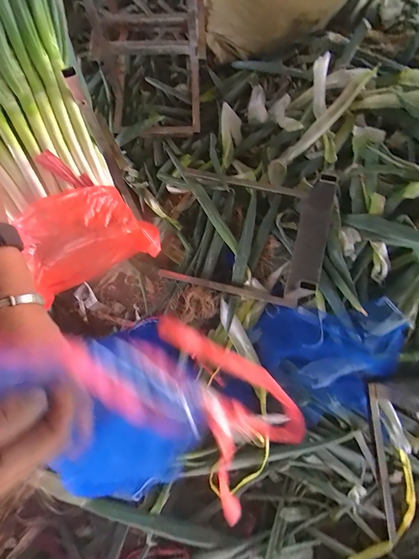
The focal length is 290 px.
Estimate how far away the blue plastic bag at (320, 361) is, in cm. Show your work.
Opposite edges: (249, 337), (405, 337)
Real span ≈ 39.5 cm
Span in the image = 405 − 249 = 156 px
Distance from the camera = focal length × real span ÷ span in the image = 290 × 39.5 ÷ 156 = 73.4 cm
